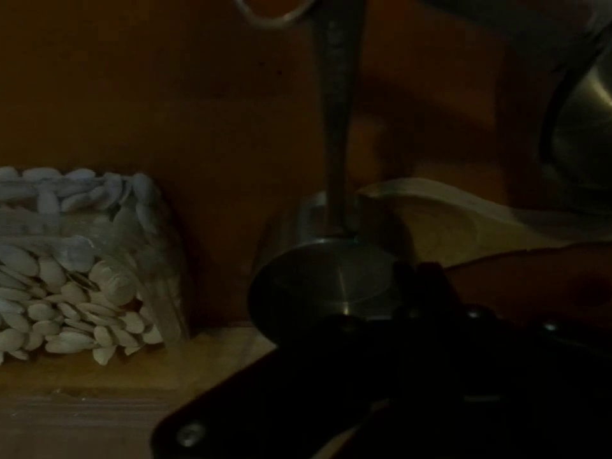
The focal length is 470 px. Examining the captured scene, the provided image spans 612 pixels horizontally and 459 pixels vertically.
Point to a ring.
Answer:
[275,15]

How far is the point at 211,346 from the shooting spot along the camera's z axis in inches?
11.38

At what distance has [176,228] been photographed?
248mm

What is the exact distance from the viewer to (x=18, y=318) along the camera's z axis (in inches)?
9.58

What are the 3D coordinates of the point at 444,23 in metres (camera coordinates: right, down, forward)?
(0.051, -0.075, 0.168)

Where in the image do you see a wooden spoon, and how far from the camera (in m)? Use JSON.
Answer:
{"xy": [435, 223], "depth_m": 0.219}

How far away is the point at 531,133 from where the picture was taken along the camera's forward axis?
19.2 cm

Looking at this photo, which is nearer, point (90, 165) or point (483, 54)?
point (483, 54)

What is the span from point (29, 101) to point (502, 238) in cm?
21.9

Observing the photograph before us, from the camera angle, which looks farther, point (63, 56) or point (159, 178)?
point (159, 178)

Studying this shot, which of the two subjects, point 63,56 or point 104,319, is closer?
point 63,56

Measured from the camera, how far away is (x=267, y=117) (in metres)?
0.201

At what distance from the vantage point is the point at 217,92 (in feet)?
0.641

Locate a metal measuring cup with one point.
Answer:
[333, 280]

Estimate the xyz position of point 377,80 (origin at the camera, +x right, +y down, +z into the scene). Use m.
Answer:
(0.028, -0.059, 0.184)

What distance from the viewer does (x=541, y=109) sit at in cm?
18.5

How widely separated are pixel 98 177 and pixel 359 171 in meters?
0.121

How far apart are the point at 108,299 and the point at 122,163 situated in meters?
0.065

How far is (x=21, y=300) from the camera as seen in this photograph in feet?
0.783

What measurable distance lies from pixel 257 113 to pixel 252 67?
0.020 metres
